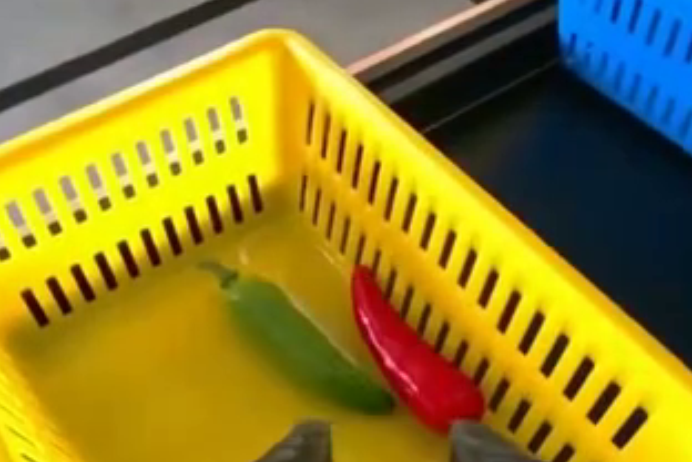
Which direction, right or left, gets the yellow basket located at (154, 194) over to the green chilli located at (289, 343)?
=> Right.
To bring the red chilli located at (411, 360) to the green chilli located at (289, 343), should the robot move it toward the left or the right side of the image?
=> Left.
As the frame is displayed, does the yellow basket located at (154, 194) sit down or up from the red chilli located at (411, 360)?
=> Up.
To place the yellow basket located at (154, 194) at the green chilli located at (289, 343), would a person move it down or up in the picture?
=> Down.
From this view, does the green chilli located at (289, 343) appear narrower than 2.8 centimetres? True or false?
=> True.
